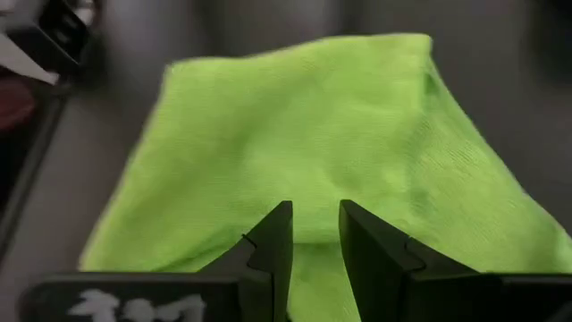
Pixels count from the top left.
the spot at pixel (419,228)/the spot at pixel (250,51) closer to camera = spot at pixel (419,228)
the spot at pixel (365,271) distance from lens (millimetres) = 80
estimated depth of the spot at pixel (195,56) (millimetres) = 245
measured depth of the spot at pixel (237,128) (millimetres) = 172
farther item, the spot at pixel (396,191) vs the spot at pixel (128,21) = spot at pixel (128,21)
